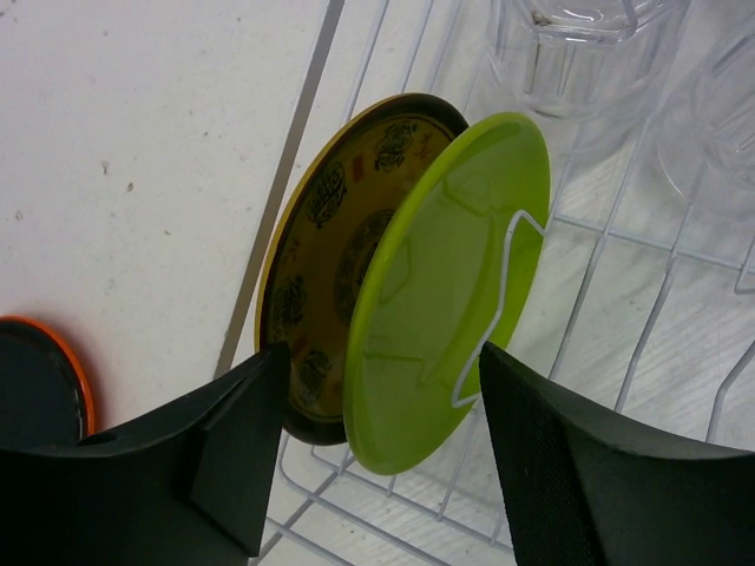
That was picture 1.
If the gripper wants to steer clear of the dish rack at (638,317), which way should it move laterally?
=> Left
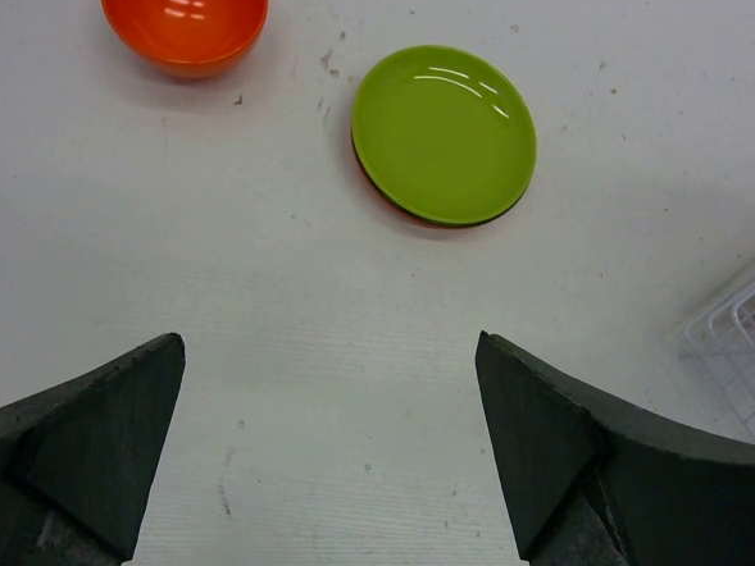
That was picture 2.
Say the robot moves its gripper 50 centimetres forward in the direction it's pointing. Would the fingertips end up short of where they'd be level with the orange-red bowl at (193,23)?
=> No
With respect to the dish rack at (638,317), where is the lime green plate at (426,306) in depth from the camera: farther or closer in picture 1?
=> Closer
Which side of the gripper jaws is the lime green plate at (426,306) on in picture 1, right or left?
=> Right
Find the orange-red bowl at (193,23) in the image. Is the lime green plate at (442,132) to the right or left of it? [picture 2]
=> Right
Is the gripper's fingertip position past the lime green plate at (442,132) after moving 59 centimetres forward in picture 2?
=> Yes
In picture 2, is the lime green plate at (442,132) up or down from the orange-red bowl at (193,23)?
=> Down
